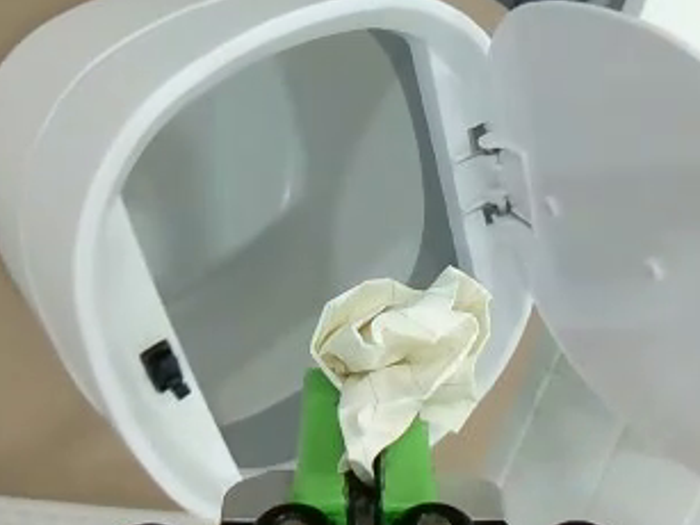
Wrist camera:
From the lens, the lid at x=660, y=240 is about 0.170 metres away.
From the viewpoint of this photo, the white bin at x=115, y=192 is 0.167 metres away.
The spot at x=525, y=33 appears at a camera distance of 0.182 metres.
From the lens, the spot at x=213, y=437 is about 0.201 metres away.
Of the spot at x=559, y=455 and the spot at x=249, y=39, the shallower in depth is the spot at x=249, y=39.
